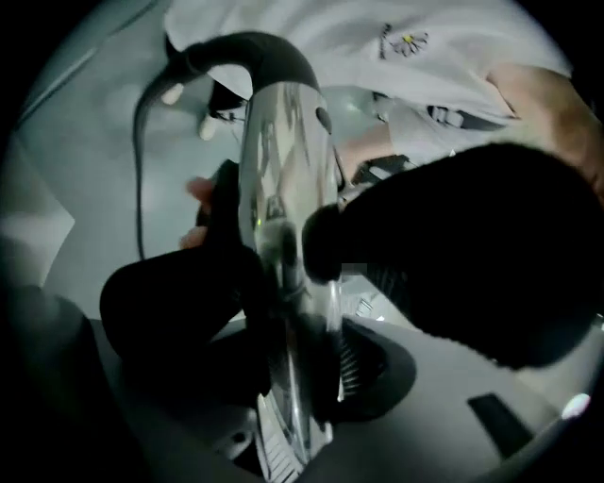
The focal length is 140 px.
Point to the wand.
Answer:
(283, 142)

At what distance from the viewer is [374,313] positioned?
640.5cm

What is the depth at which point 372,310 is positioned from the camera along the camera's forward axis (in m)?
6.436
